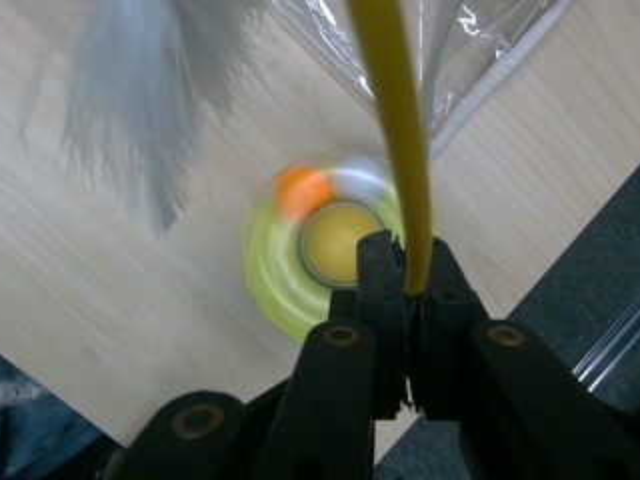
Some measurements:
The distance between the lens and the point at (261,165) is twenty-nine centimetres.
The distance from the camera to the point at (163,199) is twenty-eight centimetres.
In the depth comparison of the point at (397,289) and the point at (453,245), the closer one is the point at (397,289).
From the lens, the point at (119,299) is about twenty-eight centimetres away.
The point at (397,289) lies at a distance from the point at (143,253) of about twenty-three centimetres.
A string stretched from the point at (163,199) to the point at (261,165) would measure six centimetres.
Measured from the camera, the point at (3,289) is twenty-eight centimetres away.
